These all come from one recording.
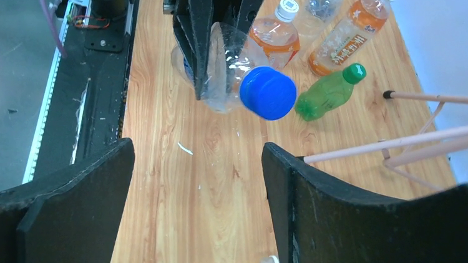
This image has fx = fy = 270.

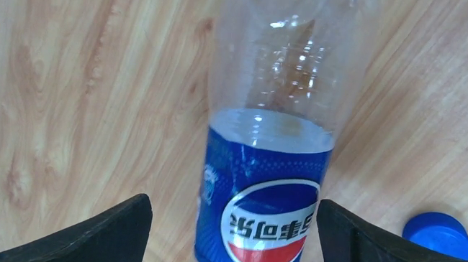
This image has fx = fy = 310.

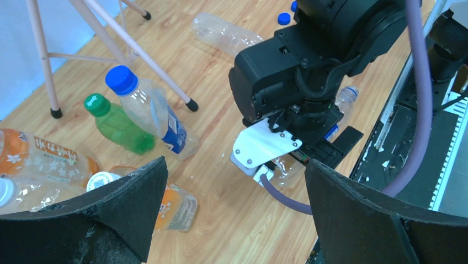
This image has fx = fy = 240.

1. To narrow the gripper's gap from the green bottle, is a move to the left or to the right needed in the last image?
left
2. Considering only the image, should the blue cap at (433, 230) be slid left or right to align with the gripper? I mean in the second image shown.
left
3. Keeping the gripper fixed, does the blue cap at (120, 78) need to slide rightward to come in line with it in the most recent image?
yes
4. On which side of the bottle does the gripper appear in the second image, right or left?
left
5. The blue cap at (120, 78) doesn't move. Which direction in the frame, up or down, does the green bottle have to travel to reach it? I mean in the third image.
up
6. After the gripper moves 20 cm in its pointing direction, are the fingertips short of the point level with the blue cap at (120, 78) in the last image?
no
